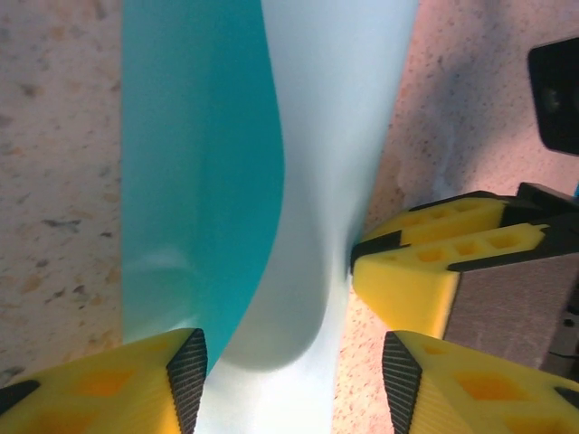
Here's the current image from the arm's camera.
Question: I'm trying to tell which is farther from the camera, the point at <49, 305> or the point at <448, 251>.
Answer: The more distant is the point at <448, 251>.

Question: I'm trying to tell which is farther from the camera, the paper located at <327, 136> or the point at <153, 258>.
Answer: The more distant is the paper located at <327, 136>.

Question: I'm trying to tell which is farther from the camera, the point at <376, 291> or the point at <44, 63>.
Answer: The more distant is the point at <376, 291>.

